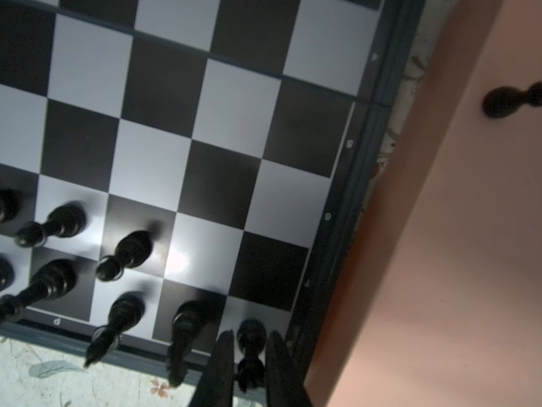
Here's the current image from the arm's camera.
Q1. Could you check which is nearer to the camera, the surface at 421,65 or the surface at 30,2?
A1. The surface at 30,2

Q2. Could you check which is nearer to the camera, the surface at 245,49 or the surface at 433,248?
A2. The surface at 245,49

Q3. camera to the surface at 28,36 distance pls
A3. ~3.2 inches

